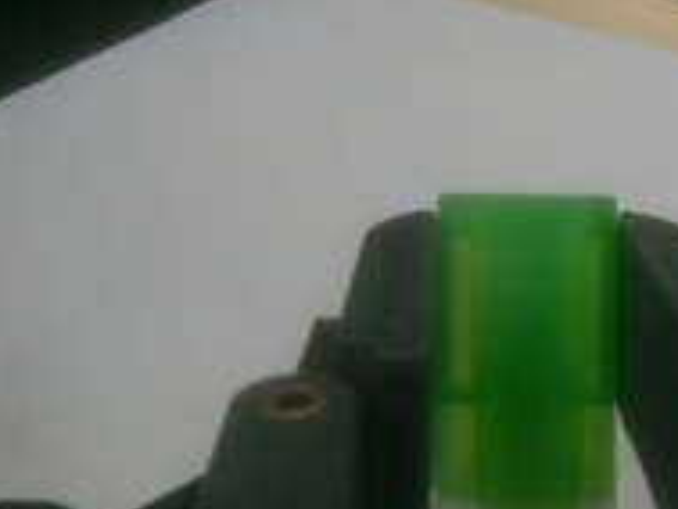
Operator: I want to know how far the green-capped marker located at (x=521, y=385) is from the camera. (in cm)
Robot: 8.9 cm
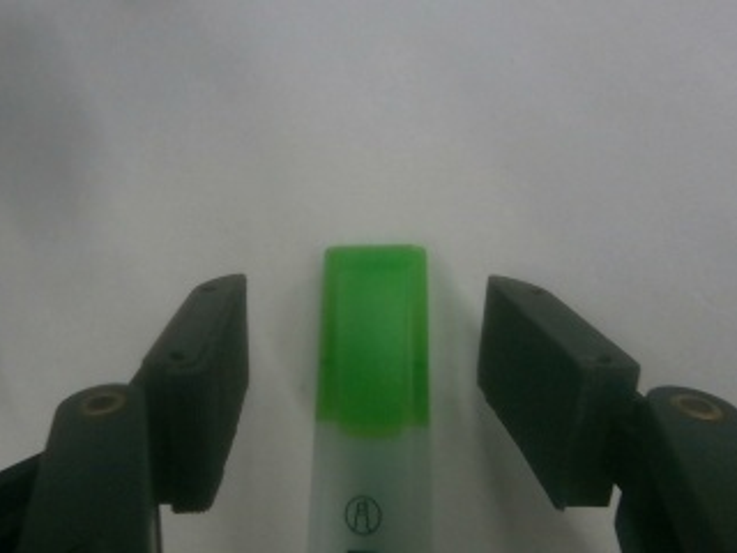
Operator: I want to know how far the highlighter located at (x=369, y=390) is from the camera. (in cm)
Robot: 11.0 cm
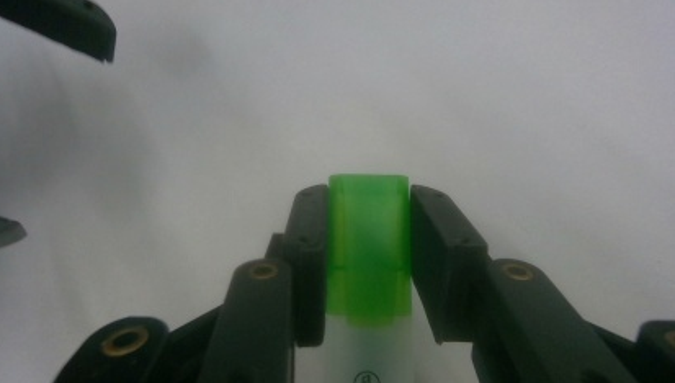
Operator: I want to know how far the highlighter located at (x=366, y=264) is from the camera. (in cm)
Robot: 9.2 cm
